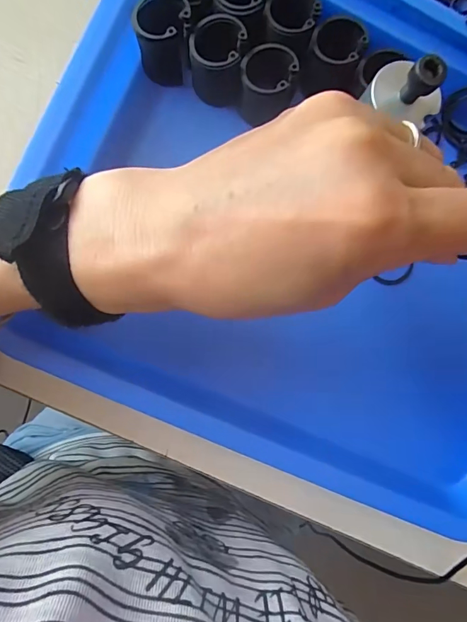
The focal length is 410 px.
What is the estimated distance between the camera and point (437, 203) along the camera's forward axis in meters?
0.109

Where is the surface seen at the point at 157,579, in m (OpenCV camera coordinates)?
(-0.037, 0.131, 0.199)

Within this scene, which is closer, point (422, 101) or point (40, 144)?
point (422, 101)

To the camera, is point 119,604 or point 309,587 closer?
point 119,604

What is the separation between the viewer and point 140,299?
147mm

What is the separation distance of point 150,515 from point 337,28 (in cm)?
33.1

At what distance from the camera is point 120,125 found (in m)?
0.280

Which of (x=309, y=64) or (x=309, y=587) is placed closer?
(x=309, y=587)

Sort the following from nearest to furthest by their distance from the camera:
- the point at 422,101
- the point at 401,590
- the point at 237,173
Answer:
the point at 237,173, the point at 422,101, the point at 401,590

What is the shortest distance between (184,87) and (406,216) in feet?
0.779

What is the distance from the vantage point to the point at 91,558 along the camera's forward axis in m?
0.189

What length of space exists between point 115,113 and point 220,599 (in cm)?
30.2

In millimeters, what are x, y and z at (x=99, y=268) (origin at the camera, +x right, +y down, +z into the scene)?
(-47, -15, 143)

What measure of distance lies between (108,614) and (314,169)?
19.2 centimetres

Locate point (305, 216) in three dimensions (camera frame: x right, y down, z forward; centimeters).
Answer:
(2.0, -2.6, 11.0)

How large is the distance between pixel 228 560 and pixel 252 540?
35mm

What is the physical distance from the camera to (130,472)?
13.09 inches

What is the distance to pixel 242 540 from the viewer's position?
0.886 feet

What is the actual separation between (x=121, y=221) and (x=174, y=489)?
24.7 cm

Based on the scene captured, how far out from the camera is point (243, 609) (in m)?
0.213

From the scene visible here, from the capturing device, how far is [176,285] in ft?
0.450

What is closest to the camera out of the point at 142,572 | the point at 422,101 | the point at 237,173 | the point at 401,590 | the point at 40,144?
the point at 237,173

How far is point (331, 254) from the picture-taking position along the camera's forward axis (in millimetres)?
111
